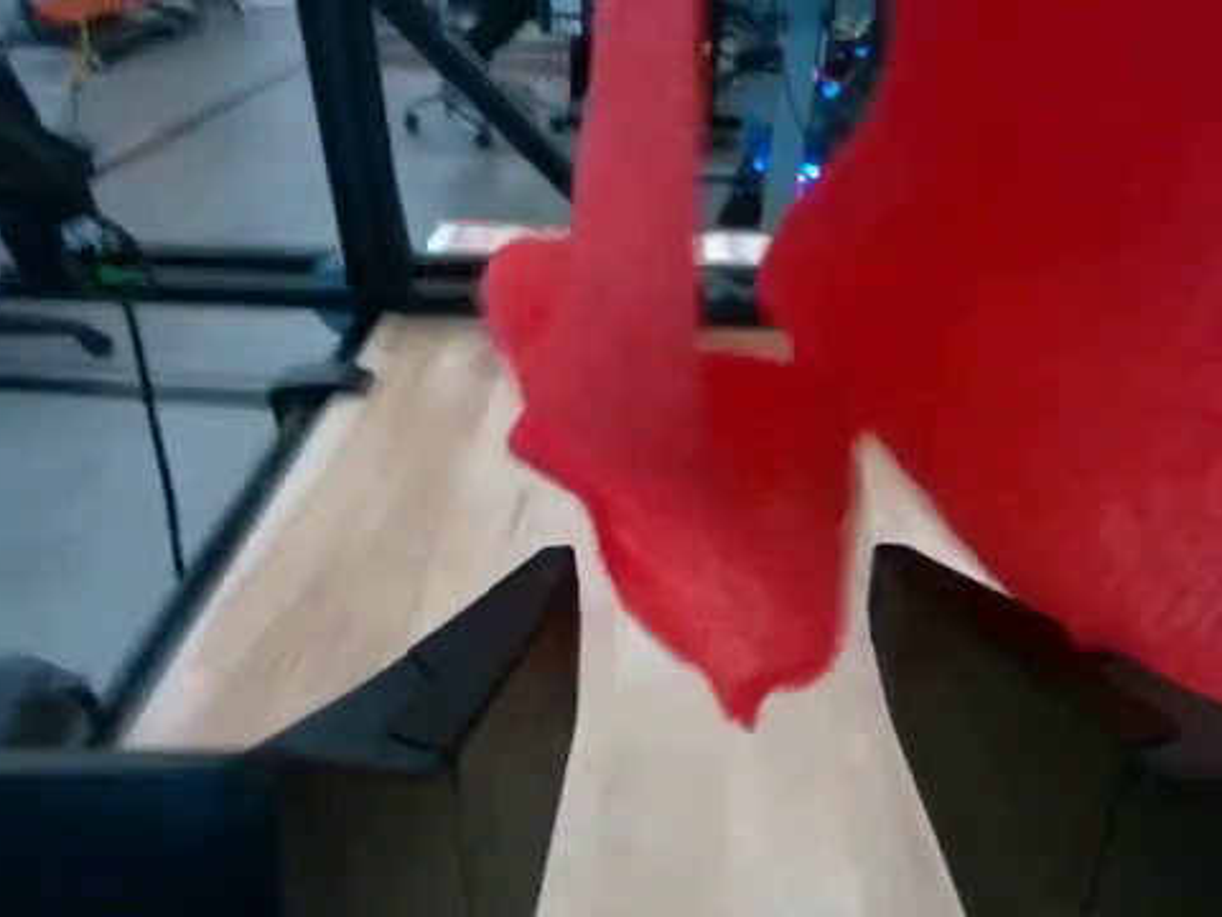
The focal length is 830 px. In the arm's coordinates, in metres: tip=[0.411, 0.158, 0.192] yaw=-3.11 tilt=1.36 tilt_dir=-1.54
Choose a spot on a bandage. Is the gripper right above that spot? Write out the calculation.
Bandage: at (726, 612)
Spot straight below the gripper: (728, 593)
Error right in the image ≈ 0.000 m
Error up in the image ≈ 0.001 m
Image right, in the arm's axes = (cos(yaw), sin(yaw)) = (cos(-3.11), sin(-3.11)) = (-1.000, -0.032)
Image up, in the arm's axes = (-sin(yaw), cos(yaw)) = (0.032, -1.000)
Move = error right × image right + error up × image up = 0.000 × (-1.000, -0.032) + 0.001 × (0.032, -1.000) = (0.000, -0.001) m
Target = tip + move = (0.411, 0.158) + (0.000, -0.001) = (0.411, 0.157) m
Length of the move = √(0.000² + (-0.001)²) = 0.001 m
Lined up (within 0.02 m)? 0.001 < 0.02, so yes
